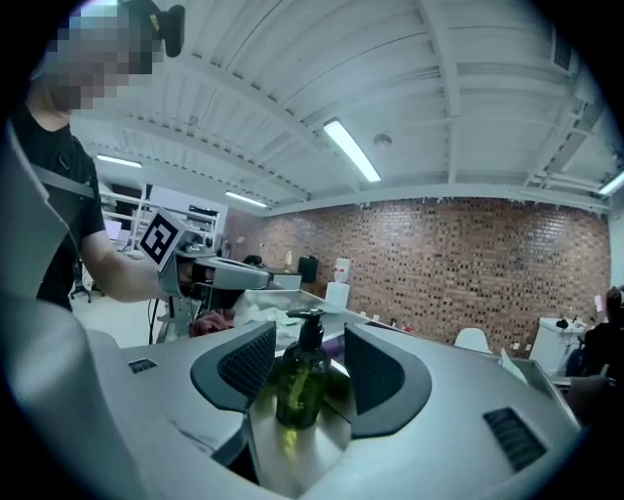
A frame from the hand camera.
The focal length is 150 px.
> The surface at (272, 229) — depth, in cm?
~616.5 centimeters
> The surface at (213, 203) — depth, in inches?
~225.7 inches
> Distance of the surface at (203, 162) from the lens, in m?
~3.387 meters
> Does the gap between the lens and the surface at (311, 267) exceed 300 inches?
no
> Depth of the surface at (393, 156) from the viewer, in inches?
~90.4 inches
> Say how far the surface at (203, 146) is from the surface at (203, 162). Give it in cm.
~121.0 centimeters
